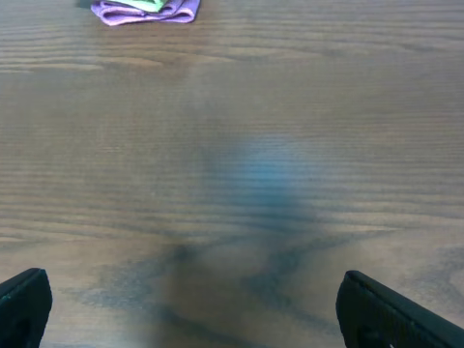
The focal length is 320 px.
Measured in the wrist cam image, the purple cloth at (116, 14)'s vertical distance from the end effector's aim line is 0.080 m up.
The side offset from the fingertips to the purple cloth at (116, 14) works out to 0.082 m to the left.
Along the camera's viewing axis, the purple cloth at (116, 14) is 0.342 m out.
